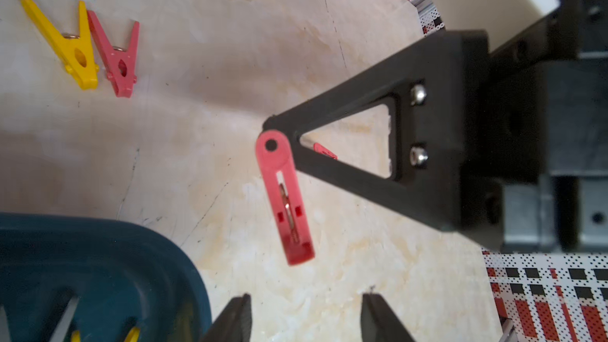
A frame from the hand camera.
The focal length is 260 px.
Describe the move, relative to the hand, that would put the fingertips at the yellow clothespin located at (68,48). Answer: Left by 14.2cm, up by 7.4cm and forward by 10.6cm.
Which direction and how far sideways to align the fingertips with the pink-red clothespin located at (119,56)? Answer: Left by 12.4cm.
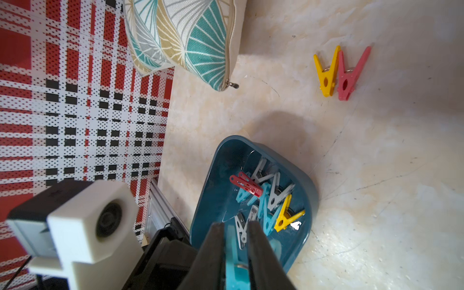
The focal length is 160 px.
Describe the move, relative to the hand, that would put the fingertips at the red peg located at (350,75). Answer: Right by 12.6cm, up by 7.0cm and forward by 13.5cm.
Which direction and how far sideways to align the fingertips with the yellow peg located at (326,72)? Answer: Right by 10.9cm.
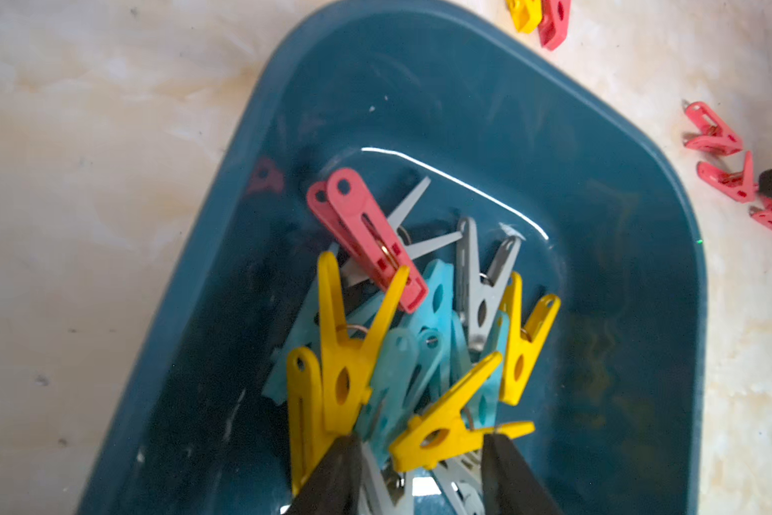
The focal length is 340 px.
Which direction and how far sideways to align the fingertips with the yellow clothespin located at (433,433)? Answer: Right by 0.5cm.
